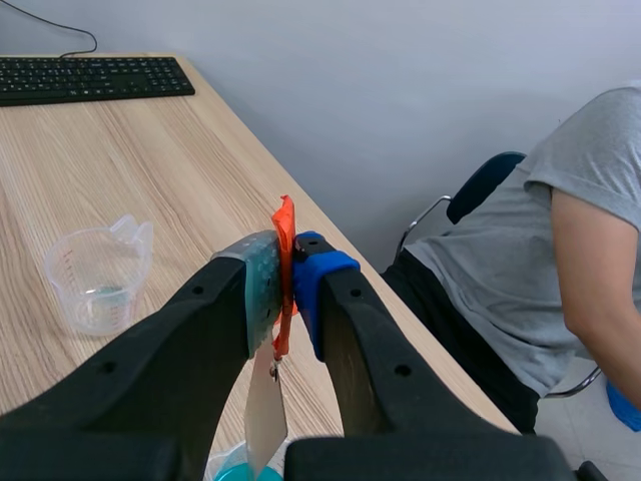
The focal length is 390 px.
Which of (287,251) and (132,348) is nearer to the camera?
(132,348)

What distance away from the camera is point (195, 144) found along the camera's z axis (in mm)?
672

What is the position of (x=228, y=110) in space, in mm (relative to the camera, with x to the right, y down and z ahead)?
(-192, -250, 768)

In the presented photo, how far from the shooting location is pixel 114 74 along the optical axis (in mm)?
702

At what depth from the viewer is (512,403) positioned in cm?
74.0

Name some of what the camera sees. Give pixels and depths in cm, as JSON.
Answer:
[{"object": "orange tag", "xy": [284, 225], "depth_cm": 12.2}]

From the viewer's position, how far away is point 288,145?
3.223 feet

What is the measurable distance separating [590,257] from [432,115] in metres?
0.473

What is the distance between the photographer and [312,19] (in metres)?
0.777

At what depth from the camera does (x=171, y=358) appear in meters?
0.071

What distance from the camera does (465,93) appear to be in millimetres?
856

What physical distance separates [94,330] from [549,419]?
5.042 feet

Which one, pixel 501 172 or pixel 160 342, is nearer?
pixel 160 342

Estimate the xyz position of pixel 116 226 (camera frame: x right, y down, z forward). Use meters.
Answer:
(-0.227, -0.012, 0.421)

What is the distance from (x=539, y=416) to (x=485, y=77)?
3.953 ft

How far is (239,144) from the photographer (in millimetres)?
706

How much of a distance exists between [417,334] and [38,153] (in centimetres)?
59.8
